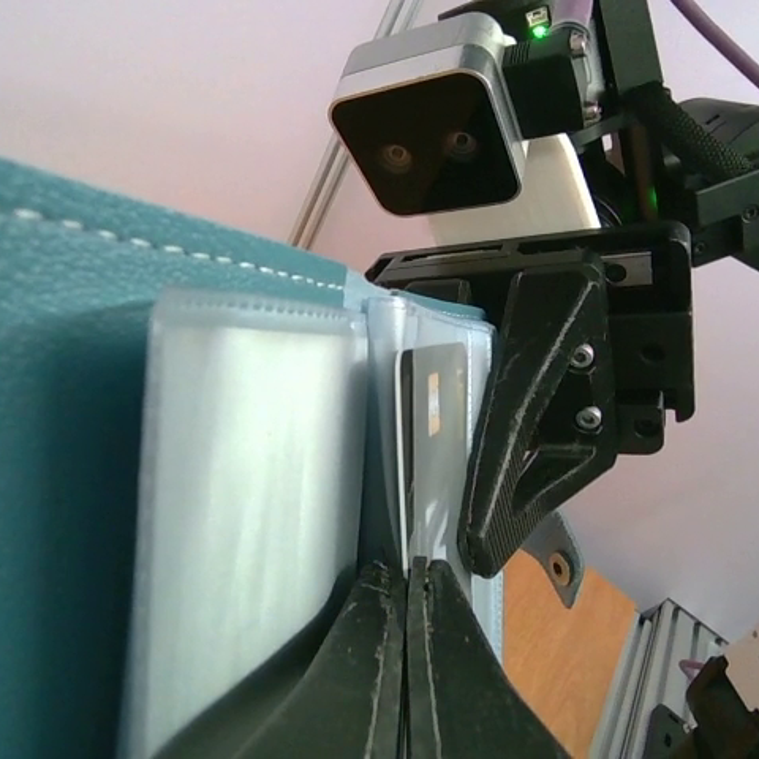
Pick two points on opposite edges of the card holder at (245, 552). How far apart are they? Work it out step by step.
Physical size ≈ 4.4 cm
Edge pixels: (237, 683), (263, 298)
Apparent size = √((263 - 237)² + (683 - 298)²) = 386 px
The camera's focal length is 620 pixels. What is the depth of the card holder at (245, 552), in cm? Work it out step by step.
Depth = focal length · physical size / apparent size = 620 · 4.4 / 386 = 7.1 cm
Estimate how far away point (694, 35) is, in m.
0.674
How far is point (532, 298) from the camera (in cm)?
16.2
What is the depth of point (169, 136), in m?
0.679
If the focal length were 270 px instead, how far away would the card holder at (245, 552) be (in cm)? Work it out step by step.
Depth = focal length · physical size / apparent size = 270 · 4.4 / 386 = 3.1 cm
